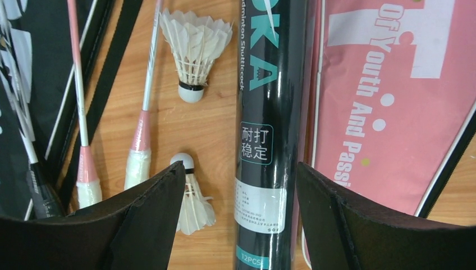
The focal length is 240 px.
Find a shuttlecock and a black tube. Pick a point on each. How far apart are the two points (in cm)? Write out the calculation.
Shuttlecock: pixel (197, 36), depth ≈ 20.0 cm
Black tube: pixel (273, 52), depth ≈ 18.4 cm
Difference in the image plane ≈ 6.4 cm
Depth difference = 20.0 − 18.4 = 1.6 cm
Distance = √(difference in the image plane² + depth difference²) = √(6.4² + 1.6²) = 6.6 cm
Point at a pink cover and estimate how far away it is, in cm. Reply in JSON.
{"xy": [397, 90], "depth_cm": 21.7}
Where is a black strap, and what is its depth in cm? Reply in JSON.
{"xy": [129, 16], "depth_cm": 26.3}
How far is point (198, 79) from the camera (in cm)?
23.9
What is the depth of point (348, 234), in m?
0.076
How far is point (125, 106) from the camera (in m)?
0.288
